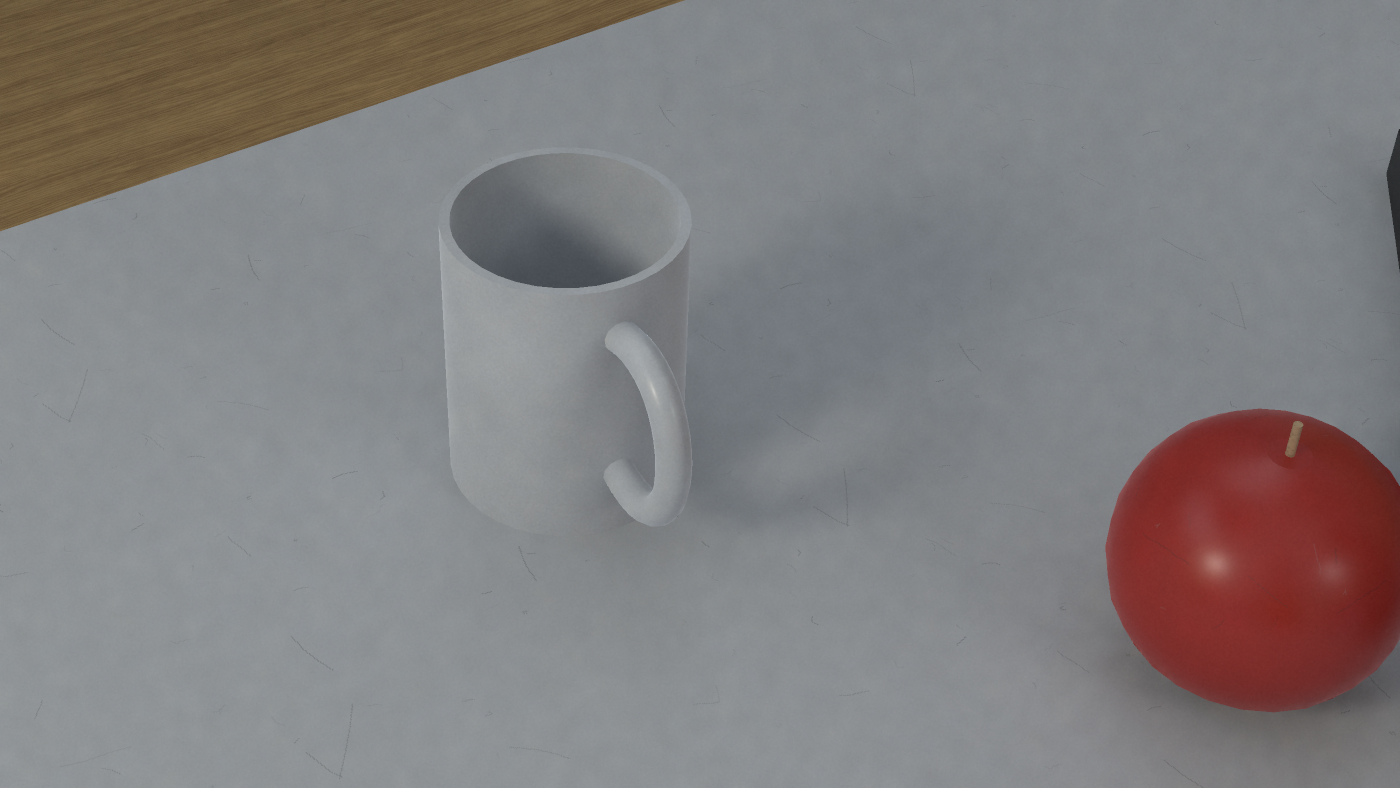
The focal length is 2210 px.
| point [120, 371] / point [1282, 607] distance (centimetres) | 36.2 |
| point [1282, 607] distance from viewpoint (centimetres) | 55.4 |
| point [1294, 516] depth (centimetres) | 55.6 |
| spatial distance point [1149, 655] to point [1270, 645] (centimetres) | 3.7 |
| Euclidean point [1294, 516]–point [1119, 760] (centimetres) | 8.2 |
| deeper object, point [120, 371] vs point [1149, 655] | point [120, 371] |
| point [1270, 645] depth (from camera) (centimetres) | 55.8 |
